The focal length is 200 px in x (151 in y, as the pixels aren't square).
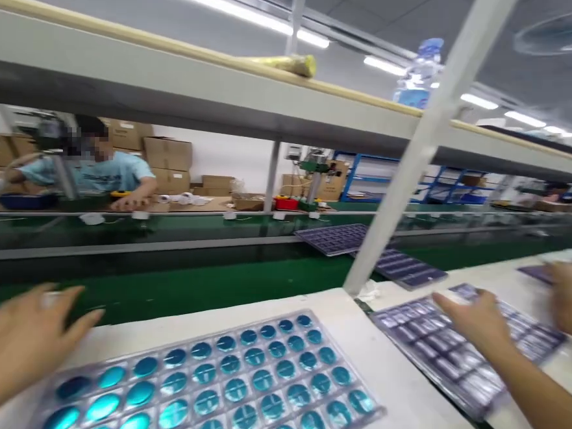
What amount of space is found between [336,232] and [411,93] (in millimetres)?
600

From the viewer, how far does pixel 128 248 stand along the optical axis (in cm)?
85.3

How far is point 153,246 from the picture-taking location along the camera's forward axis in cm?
88.1

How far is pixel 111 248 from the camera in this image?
840 mm

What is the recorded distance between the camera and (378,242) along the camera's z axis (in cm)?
41.4

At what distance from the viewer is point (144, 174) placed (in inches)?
45.41

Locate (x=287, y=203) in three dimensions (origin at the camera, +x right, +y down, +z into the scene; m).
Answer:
(0.010, -0.077, 1.125)

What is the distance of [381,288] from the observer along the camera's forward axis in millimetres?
521

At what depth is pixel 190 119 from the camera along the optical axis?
74.0cm

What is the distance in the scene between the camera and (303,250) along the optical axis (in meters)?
0.726

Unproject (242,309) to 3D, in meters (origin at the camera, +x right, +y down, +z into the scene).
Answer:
(-0.086, 0.252, 0.394)

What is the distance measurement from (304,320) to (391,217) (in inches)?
12.26

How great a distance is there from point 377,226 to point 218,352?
1.302 feet

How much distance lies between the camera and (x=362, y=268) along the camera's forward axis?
446 millimetres

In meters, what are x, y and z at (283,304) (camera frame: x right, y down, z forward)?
(-0.004, 0.254, 0.425)
